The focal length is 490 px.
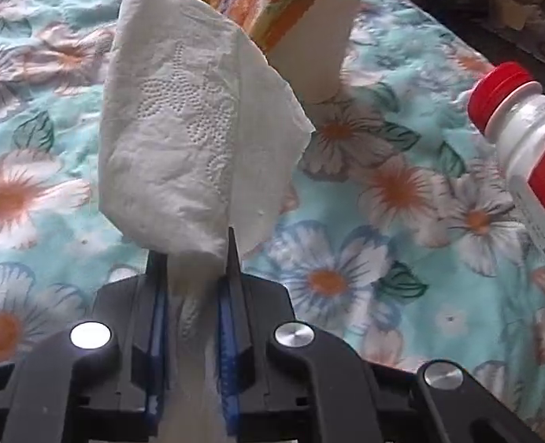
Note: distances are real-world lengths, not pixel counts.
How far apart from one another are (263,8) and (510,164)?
5.76 inches

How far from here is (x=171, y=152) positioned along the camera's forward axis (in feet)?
0.351

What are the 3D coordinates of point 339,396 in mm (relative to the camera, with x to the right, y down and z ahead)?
(11, 27, 70)

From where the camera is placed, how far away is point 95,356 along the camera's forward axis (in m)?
0.074

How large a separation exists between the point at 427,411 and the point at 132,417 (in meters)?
0.044

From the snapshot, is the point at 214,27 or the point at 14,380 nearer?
the point at 14,380

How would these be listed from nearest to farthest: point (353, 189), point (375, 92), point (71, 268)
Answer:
point (71, 268) → point (353, 189) → point (375, 92)

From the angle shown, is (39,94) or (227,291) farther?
(39,94)

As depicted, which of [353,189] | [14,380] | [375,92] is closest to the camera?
[14,380]

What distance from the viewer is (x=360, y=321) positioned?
20.9 cm

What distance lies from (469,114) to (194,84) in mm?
173

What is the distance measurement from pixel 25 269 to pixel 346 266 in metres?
0.143

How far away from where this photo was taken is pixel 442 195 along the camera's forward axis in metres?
0.267

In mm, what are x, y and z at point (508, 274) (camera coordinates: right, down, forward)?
(128, 34, 241)

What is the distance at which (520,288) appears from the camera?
236 mm

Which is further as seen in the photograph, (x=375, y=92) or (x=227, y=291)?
(x=375, y=92)

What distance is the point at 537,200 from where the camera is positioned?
19.3cm

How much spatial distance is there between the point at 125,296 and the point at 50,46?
0.851ft

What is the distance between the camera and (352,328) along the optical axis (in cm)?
20.7

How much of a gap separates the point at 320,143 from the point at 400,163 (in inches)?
2.01

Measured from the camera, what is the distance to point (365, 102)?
0.301m

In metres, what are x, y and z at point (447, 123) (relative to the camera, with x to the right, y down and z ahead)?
(0.120, -0.061, 0.309)

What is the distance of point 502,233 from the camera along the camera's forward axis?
0.259m
